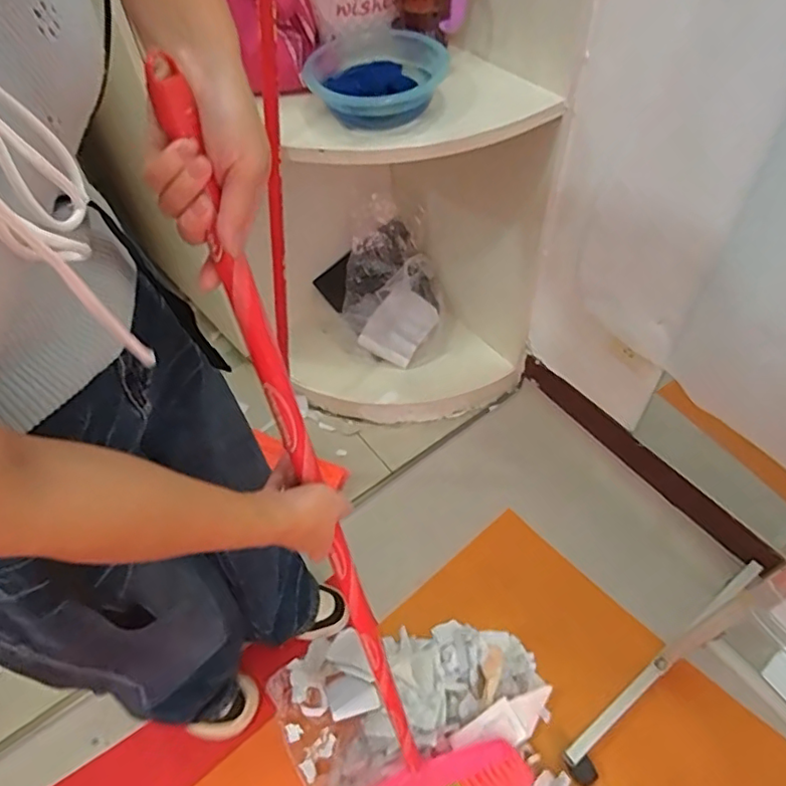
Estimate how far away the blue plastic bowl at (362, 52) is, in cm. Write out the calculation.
Edges: (300, 75), (446, 75)
Real span ≈ 20.7 cm
Span in the image = 446 − 300 = 146 px
Focal length ≈ 590 px
Distance = focal length × real span / span in the image = 590 × 20.7 / 146 = 83.7 cm
